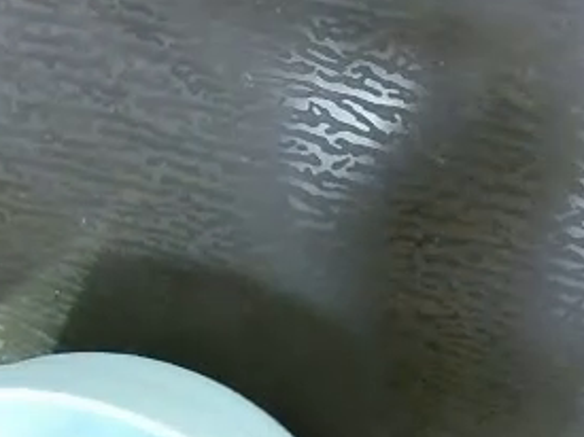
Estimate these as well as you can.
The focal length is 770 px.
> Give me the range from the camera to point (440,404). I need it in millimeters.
~160mm
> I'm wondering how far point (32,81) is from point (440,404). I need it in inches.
~4.4in
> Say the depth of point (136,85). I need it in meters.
~0.153m
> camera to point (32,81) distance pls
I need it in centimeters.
~15.6cm
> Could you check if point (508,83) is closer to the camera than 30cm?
yes
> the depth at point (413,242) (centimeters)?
~15.1cm
